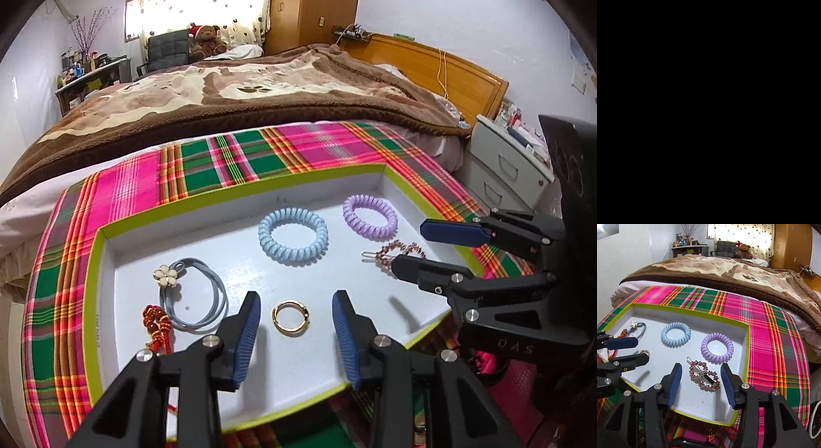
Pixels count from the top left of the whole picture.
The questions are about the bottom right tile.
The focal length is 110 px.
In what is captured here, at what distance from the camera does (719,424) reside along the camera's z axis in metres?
0.074

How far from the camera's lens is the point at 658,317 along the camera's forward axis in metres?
0.214

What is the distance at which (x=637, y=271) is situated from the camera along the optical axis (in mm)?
582

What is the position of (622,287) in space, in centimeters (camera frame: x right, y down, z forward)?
(-56.6, -33.5, 47.2)

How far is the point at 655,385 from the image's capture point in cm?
7.1

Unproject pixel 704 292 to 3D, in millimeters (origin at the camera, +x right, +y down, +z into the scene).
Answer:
(-11, -131, 303)

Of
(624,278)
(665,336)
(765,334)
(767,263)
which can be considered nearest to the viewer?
(665,336)

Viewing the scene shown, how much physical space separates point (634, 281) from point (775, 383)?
0.795 m

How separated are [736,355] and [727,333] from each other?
44 millimetres

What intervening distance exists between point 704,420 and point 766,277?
119.4 cm

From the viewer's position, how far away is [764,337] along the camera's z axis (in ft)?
0.646

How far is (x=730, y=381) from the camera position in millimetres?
85

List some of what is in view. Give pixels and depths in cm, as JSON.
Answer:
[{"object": "pink rhinestone hair clip", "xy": [704, 377], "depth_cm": 13.5}]

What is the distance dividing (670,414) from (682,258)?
1.356 metres

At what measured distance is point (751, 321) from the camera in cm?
23.0

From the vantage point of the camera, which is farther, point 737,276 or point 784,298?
point 737,276

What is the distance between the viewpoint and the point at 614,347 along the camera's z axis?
110 mm

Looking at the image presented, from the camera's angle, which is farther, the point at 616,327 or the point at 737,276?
the point at 737,276
